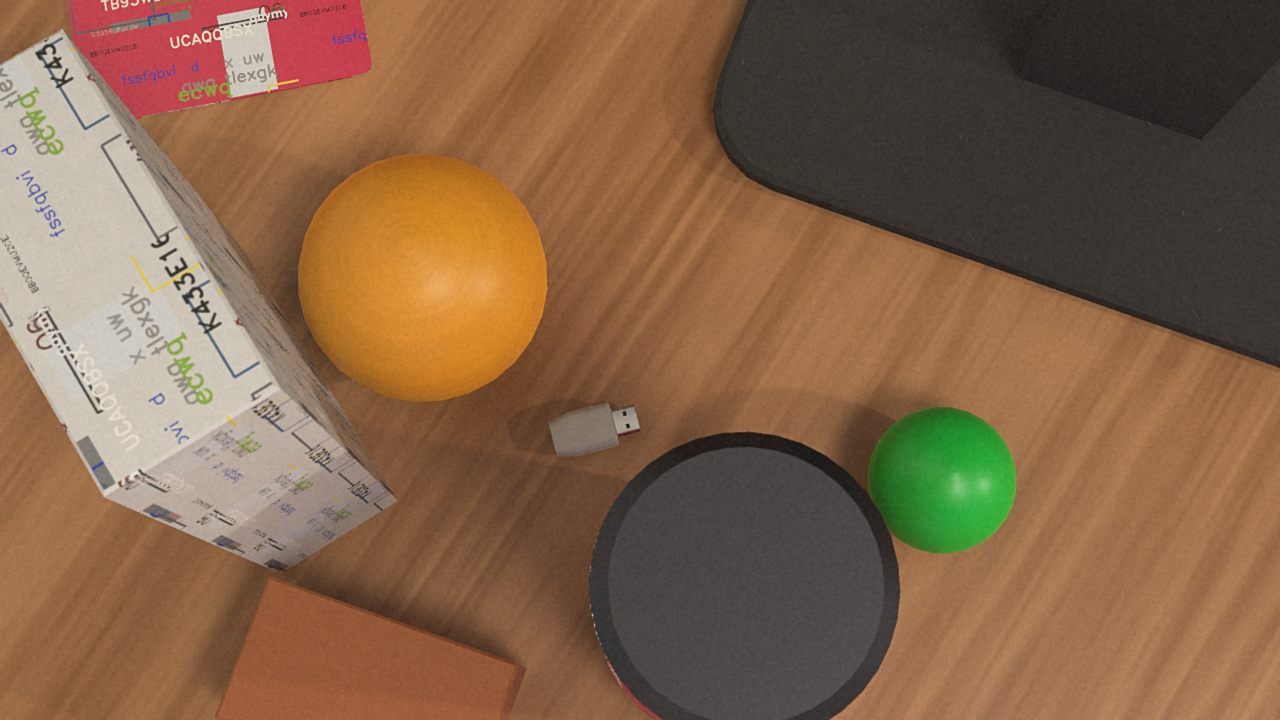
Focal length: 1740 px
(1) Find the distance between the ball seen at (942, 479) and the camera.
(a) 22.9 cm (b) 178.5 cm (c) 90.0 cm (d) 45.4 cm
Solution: (d)
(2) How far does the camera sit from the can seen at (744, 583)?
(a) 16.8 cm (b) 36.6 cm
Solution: (b)
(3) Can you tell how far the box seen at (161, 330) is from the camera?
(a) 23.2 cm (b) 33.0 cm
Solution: (b)
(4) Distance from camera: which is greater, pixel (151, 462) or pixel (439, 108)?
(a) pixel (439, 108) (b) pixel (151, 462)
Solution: (a)
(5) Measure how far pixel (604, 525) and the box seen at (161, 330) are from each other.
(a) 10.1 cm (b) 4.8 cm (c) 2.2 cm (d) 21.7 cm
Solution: (a)
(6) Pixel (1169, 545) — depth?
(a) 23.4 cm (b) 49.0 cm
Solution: (b)
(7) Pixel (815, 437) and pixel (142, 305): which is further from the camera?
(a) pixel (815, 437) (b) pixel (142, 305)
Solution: (a)
